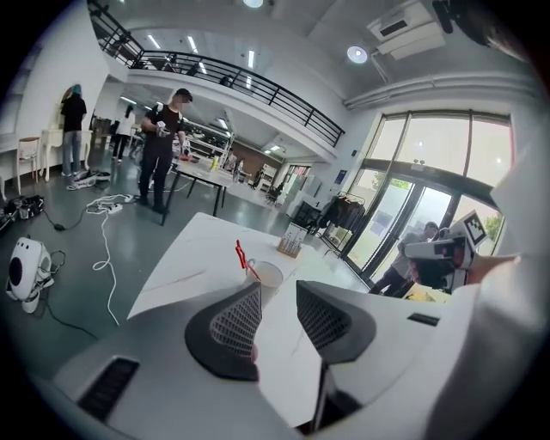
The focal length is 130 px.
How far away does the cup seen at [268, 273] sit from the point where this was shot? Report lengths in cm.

30.3 centimeters.

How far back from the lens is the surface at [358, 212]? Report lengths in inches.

102.4 inches.

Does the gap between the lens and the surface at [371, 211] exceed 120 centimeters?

Yes.

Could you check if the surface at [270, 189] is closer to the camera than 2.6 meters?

No.

